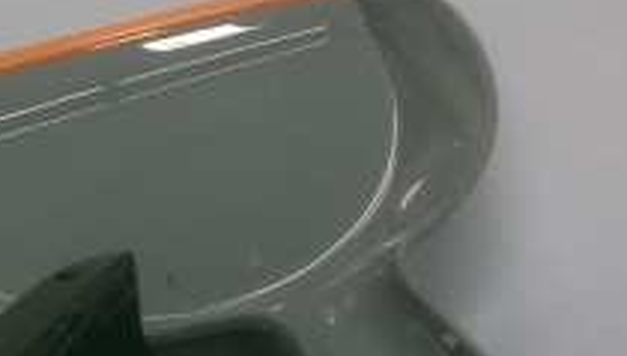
Q: If I drew a straight line from the pan at pixel (162, 169) to the surface at (114, 103), how long would it be? Tell me briefly.
A: The straight-line distance between the pan at pixel (162, 169) and the surface at (114, 103) is 0.032 m.
Q: Give an estimate of the distance between the surface at (132, 106) and the surface at (186, 201). Tell me briefly.
A: The real-world distance between the surface at (132, 106) and the surface at (186, 201) is approximately 0.043 m.
Q: Compute the depth of the surface at (431, 288) in camera coordinates. Tell me briefly.
A: From the lens, the surface at (431, 288) is about 0.166 m away.
